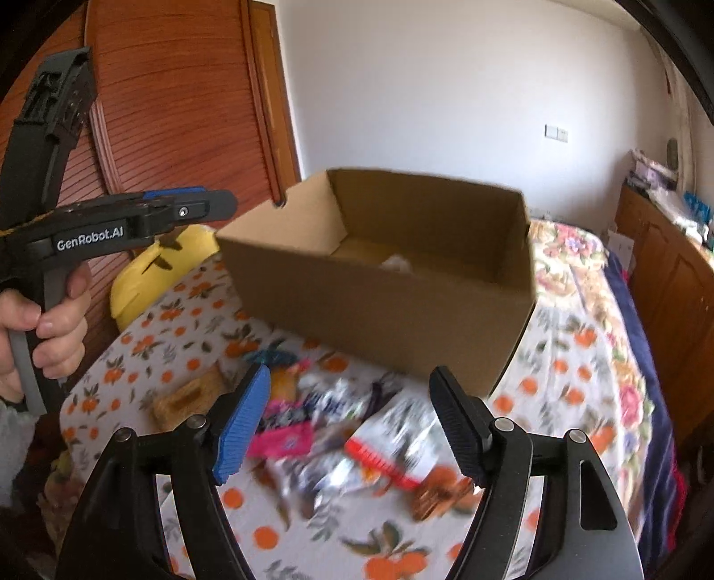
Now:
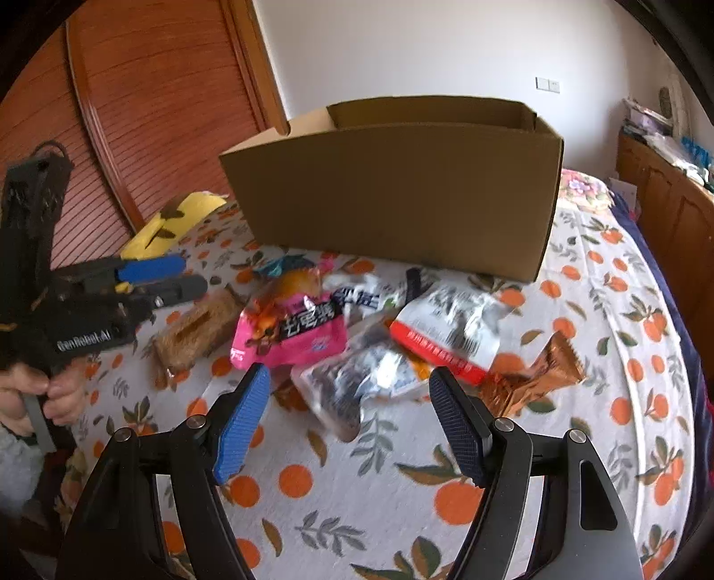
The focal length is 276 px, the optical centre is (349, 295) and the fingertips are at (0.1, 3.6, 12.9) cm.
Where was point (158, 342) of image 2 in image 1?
[155, 407]
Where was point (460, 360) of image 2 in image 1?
[399, 473]
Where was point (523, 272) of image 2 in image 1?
[478, 390]
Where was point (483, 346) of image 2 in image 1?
[423, 461]
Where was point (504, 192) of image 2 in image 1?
[468, 335]
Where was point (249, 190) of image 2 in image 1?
[242, 273]
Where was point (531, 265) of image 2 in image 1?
[486, 386]
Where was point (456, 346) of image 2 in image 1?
[398, 462]
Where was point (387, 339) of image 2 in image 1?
[343, 449]
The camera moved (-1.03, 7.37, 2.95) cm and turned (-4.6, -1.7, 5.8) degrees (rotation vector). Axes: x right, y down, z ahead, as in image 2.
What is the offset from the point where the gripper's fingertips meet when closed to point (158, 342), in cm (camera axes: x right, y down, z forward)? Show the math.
Same point in image 1: (155, 407)
Lens distortion: too large to triangulate
Estimated depth ≈ 20.1 cm
Right of the camera ≈ -17.2 cm
Down from the camera ≈ 4.3 cm
From the fingertips = (right, down, depth) - fingertips = (-17.2, 4.3, 20.1) - (0.1, 3.6, 12.9) = (-17.3, 0.7, 7.2) cm
Is that point where the fingertips would close? no
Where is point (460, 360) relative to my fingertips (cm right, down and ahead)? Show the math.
Same point in image 1: (399, 473)
Lens distortion: too large to triangulate
Estimated depth ≈ 15.0 cm
Right of the camera ≈ 6.5 cm
Down from the camera ≈ 3.8 cm
From the fingertips = (right, down, depth) - fingertips = (6.5, 3.8, 15.0) - (0.1, 3.6, 12.9) = (6.4, 0.2, 2.1) cm
Is that point where the fingertips would close? no
